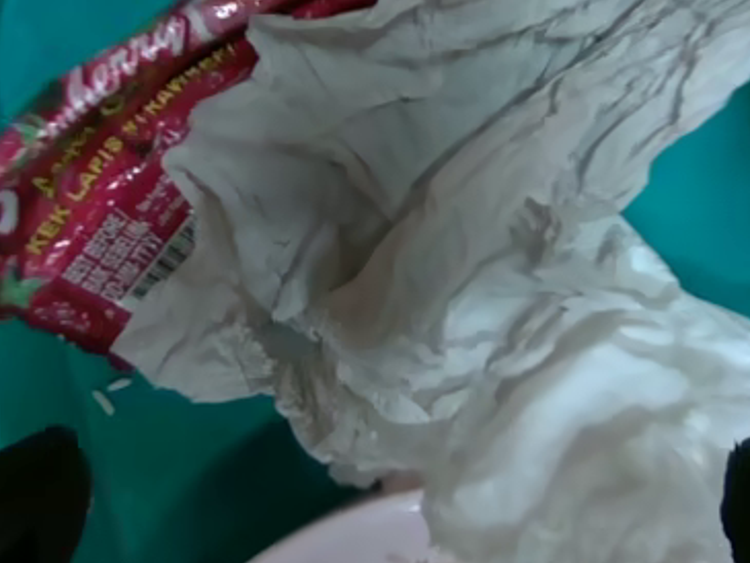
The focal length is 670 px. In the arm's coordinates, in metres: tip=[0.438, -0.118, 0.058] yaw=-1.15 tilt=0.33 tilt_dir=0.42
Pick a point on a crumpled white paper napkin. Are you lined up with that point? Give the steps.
Crumpled white paper napkin: pixel (531, 290)
Where the gripper would land: (403, 388)
Offset right in the picture ≈ 0.023 m
Offset up in the picture ≈ 0.019 m
Picture right, in the arm's axes = (cos(yaw), sin(yaw)) = (cos(-1.15), sin(-1.15)) = (0.408, -0.913)
Picture up, in the arm's axes = (-sin(yaw), cos(yaw)) = (0.913, 0.408)
Move = offset right * picture right + offset up * picture up = 0.023 * (0.408, -0.913) + 0.019 * (0.913, 0.408) = (0.027, -0.013) m
Goal = tip + move = (0.438, -0.118) + (0.027, -0.013) = (0.465, -0.131) m
Length of the move = sqrt(0.027^2 + (-0.013)^2) = 0.030 m
Lined up (within 0.02 m)? 0.030 >= 0.02, so no
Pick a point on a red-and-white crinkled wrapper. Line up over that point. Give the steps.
Red-and-white crinkled wrapper: pixel (101, 188)
Where the gripper would land: (403, 388)
Offset right in the picture ≈ -0.061 m
Offset up in the picture ≈ 0.036 m
Picture right, in the arm's axes = (cos(yaw), sin(yaw)) = (cos(-1.15), sin(-1.15)) = (0.408, -0.913)
Picture up, in the arm's axes = (-sin(yaw), cos(yaw)) = (0.913, 0.408)
Move = offset right * picture right + offset up * picture up = -0.061 * (0.408, -0.913) + 0.036 * (0.913, 0.408) = (0.008, 0.070) m
Goal = tip + move = (0.438, -0.118) + (0.008, 0.070) = (0.446, -0.048) m
Length of the move = sqrt(0.008^2 + 0.070^2) = 0.070 m
Already lined up (within 0.02 m)? 0.070 >= 0.02, so no
